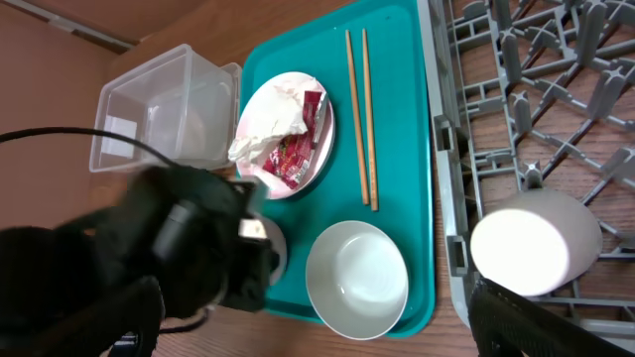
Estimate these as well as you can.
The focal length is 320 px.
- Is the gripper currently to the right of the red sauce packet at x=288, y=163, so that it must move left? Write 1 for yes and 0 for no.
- 1
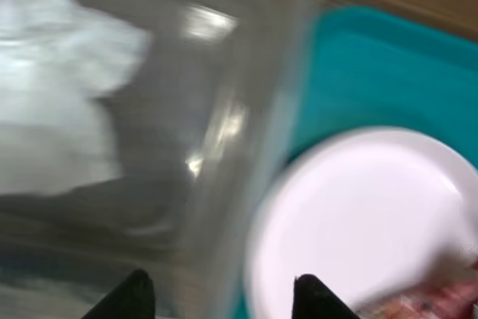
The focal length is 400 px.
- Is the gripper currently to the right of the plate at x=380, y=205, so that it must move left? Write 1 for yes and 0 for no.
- 0
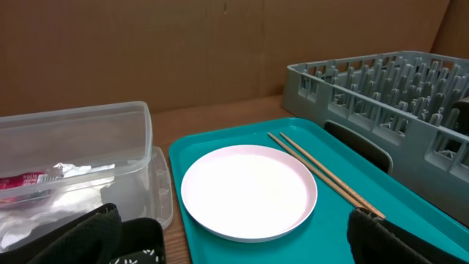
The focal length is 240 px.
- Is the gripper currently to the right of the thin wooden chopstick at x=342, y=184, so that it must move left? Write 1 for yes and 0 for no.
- 0
